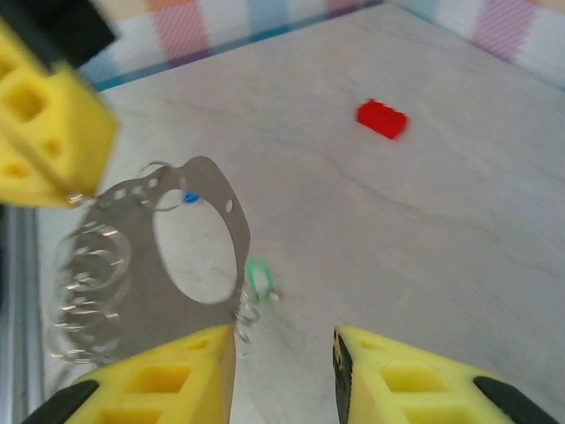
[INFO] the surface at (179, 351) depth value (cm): 7.5
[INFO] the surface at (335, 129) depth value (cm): 47.2
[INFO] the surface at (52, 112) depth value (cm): 10.4
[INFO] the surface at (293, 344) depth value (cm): 29.9
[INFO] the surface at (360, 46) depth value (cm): 60.8
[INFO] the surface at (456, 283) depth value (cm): 32.0
